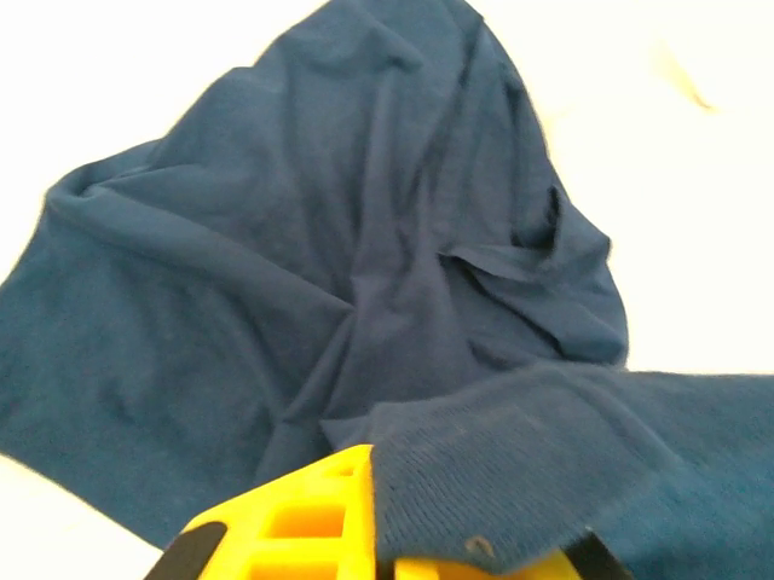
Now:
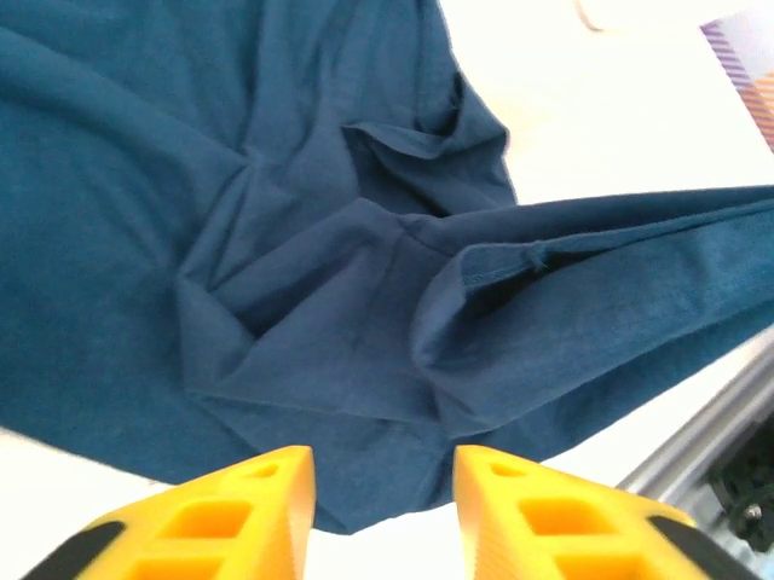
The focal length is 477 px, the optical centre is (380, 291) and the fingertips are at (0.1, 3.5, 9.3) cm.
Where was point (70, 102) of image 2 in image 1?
[200, 261]
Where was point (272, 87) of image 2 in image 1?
[375, 220]
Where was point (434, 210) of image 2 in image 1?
[534, 327]
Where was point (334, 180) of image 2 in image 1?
[432, 309]
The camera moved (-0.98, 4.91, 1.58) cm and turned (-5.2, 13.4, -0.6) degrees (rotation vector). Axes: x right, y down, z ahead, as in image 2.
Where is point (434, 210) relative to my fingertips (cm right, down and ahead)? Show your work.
Same point in image 1: (534, 327)
Lens distortion: small
Without the rotation = (534, 327) rotated by (5.2, -13.4, 0.6) degrees = (417, 284)
Parallax in y = 284 - 210 = 74 px
Pixels from centre = 284 - 291 = -7 px
Depth = (focal length * move down - pixels from centre * move ahead) / parallax = (477 * 4.91 - (-7) * 1.58) / 74 = (2342.07 - (-11.06)) / 74 = 2353.13 / 74 = 31.8 cm
Right of the camera = (x - centre x) * depth / focal length = (434 - 380) * 31.8 / 477 = 3.6 cm
Down from the camera = (y - centre y) * depth / focal length = (210 - 291) * 31.8 / 477 = -5.4 cm
Offset = (right, down, depth) - fingertips = (3.6, -5.4, 31.8) - (0.1, 3.5, 9.3) = (3.5, -8.9, 22.5) cm
Would the fingertips close on that exact spot? no
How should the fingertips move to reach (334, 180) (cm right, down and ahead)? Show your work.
Same point in image 1: (432, 309)
Lens distortion: small
Without the rotation = (432, 309) rotated by (5.2, -13.4, 0.6) degrees = (320, 265)
Parallax in y = 265 - 180 = 85 px
Pixels from centre = 265 - 291 = -26 px
Depth = (focal length * move down - pixels from centre * move ahead) / parallax = (477 * 4.91 - (-26) * 1.58) / 85 = (2342.07 - (-41.08)) / 85 = 2383.15 / 85 = 28.0 cm
Right of the camera = (x - centre x) * depth / focal length = (334 - 380) * 28.0 / 477 = -2.7 cm
Down from the camera = (y - centre y) * depth / focal length = (180 - 291) * 28.0 / 477 = -6.5 cm
Offset = (right, down, depth) - fingertips = (-2.7, -6.5, 28.0) - (0.1, 3.5, 9.3) = (-2.8, -10.0, 18.7) cm
Would the fingertips close on that exact spot? no
